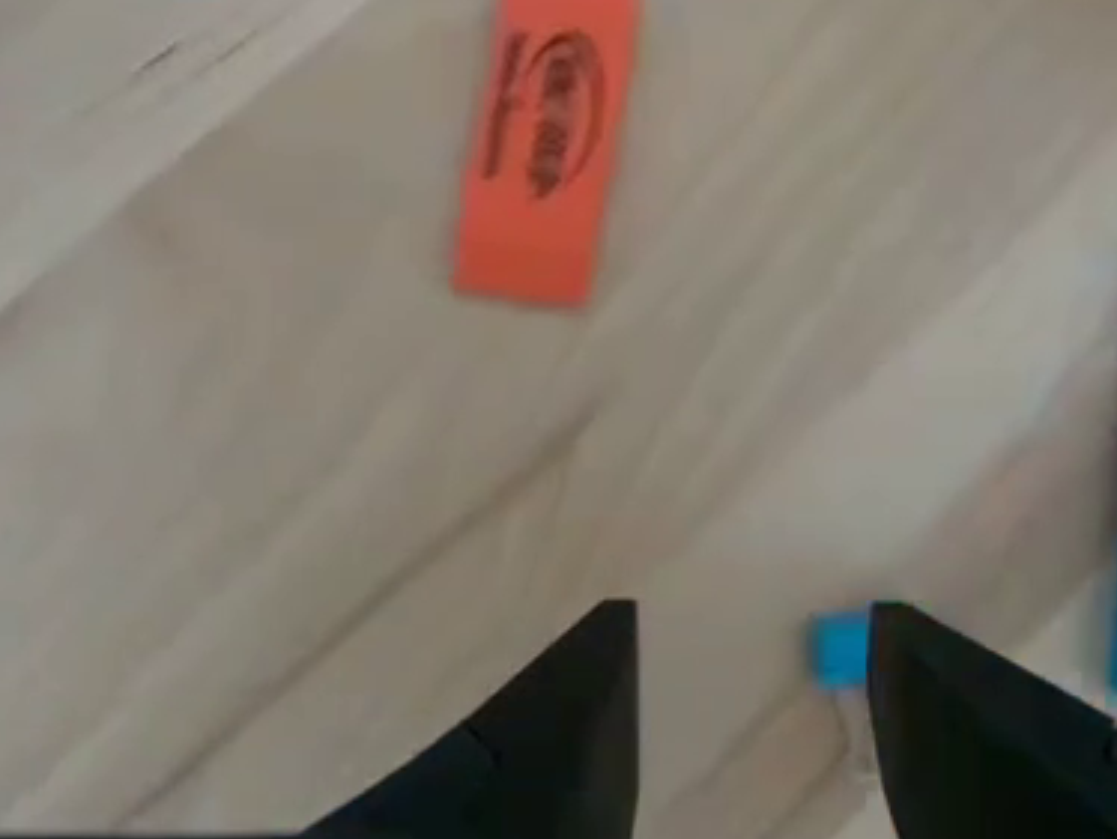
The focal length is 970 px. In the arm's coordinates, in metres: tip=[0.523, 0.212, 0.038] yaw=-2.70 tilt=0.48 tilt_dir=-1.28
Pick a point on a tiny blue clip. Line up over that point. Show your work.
Tiny blue clip: pixel (840, 649)
Going straight down, the gripper lands at: (708, 625)
Gap right in the image ~ 0.019 m
Gap up in the image ~ -0.004 m
Image right, in the arm's axes = (cos(yaw), sin(yaw)) = (cos(-2.70), sin(-2.70)) = (-0.904, -0.427)
Image up, in the arm's axes = (-sin(yaw), cos(yaw)) = (0.427, -0.904)
Move = gap right * image right + gap up * image up = 0.019 * (-0.904, -0.427) + (-0.004) * (0.427, -0.904) = (-0.019, -0.004) m
Goal = tip + move = (0.523, 0.212) + (-0.019, -0.004) = (0.504, 0.208) m
Length of the move = sqrt((-0.019)**2 + (-0.004)**2) = 0.019 m
Lined up before the move (within 0.02 m)? 0.019 < 0.02, so yes
